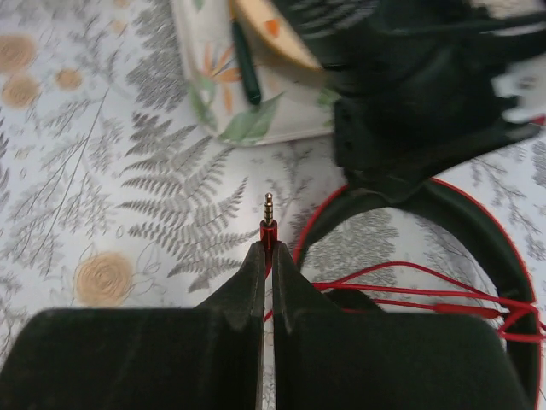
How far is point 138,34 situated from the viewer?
302mm

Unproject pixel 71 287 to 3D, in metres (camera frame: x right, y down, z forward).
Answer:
(-0.144, 0.056, 0.236)

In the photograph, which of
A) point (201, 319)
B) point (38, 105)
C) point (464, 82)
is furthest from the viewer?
point (38, 105)

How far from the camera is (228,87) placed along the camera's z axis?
0.951 ft

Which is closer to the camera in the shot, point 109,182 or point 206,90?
point 109,182

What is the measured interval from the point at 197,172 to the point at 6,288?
0.513 feet

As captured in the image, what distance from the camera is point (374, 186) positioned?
0.756ft

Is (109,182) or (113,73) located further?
(113,73)

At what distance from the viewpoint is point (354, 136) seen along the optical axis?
18.6 cm

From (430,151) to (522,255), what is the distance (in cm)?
18.9

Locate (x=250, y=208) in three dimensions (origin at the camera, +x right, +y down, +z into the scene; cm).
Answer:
(-1.8, 0.0, 26.6)

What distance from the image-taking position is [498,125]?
0.143 m

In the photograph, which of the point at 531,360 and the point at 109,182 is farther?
the point at 109,182

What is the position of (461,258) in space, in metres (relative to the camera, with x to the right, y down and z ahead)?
(0.154, 0.041, 0.272)

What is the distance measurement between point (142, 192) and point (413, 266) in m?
0.222

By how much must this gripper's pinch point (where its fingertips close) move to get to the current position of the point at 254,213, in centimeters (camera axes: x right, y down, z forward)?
(-1.3, -1.5, 11.6)

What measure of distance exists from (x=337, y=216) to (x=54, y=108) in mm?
245

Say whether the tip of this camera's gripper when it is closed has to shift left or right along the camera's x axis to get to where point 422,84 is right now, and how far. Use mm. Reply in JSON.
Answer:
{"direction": "right", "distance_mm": 64}

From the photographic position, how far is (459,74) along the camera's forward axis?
144 mm

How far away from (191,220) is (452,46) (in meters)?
0.199

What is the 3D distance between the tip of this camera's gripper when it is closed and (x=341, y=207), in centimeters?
10.3

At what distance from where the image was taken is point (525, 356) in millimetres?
205

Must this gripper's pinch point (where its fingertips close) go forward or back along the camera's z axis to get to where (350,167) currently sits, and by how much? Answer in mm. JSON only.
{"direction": "forward", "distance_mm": 36}

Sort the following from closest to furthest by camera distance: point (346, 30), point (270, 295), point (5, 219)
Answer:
point (270, 295)
point (346, 30)
point (5, 219)

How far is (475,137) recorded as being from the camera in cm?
14.9

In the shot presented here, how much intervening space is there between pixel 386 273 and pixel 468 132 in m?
0.141

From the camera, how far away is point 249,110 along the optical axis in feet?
0.937
